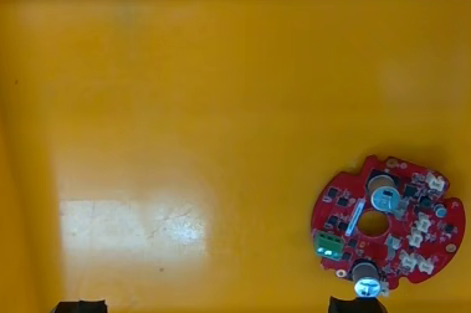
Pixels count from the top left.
Operator: Judging by the image, how wide do you think the red circuit board is? In cm, please.
Robot: around 9 centimetres
Operator: The red circuit board is how far from the camera? In cm, please.
Robot: around 29 centimetres
